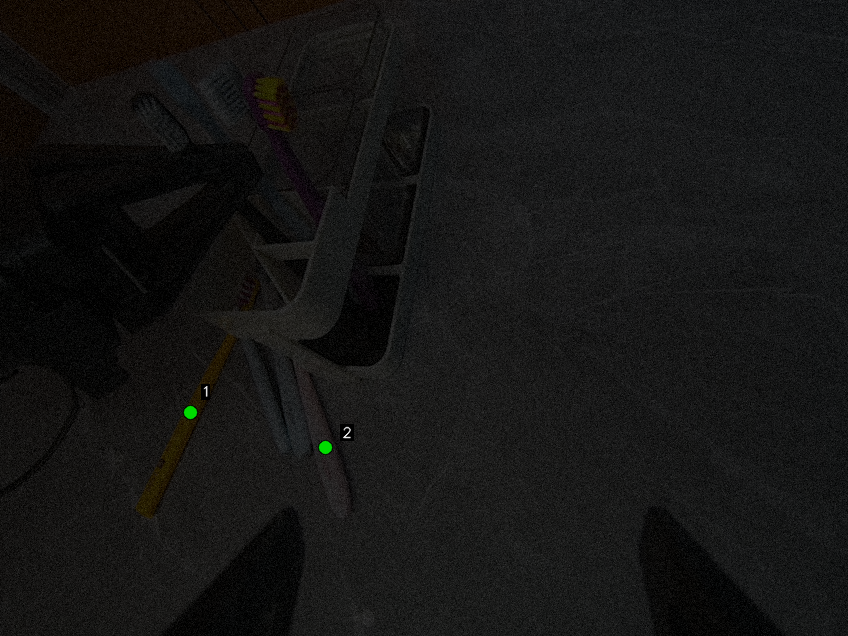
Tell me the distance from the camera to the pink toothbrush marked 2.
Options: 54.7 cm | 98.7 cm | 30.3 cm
30.3 cm
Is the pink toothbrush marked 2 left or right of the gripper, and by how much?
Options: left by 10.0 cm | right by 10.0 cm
left by 10.0 cm
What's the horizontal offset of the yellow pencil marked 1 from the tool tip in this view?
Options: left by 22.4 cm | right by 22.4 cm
left by 22.4 cm
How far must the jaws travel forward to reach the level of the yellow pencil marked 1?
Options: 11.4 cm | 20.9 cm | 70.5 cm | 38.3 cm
20.9 cm
